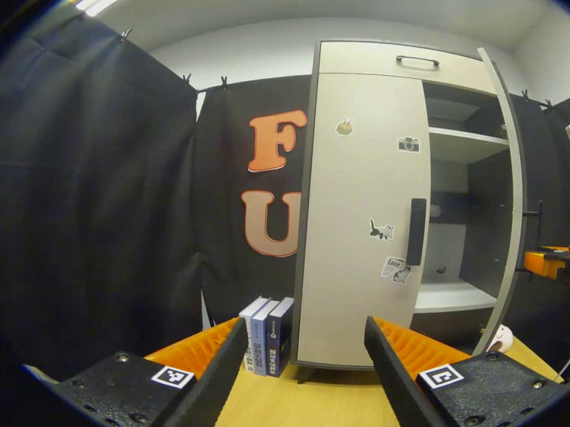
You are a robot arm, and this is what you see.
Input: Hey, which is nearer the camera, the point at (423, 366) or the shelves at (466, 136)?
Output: the point at (423, 366)
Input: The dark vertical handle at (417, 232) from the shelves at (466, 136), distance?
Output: roughly 29.2 cm
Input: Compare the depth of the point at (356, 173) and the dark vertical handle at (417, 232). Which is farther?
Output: the point at (356, 173)
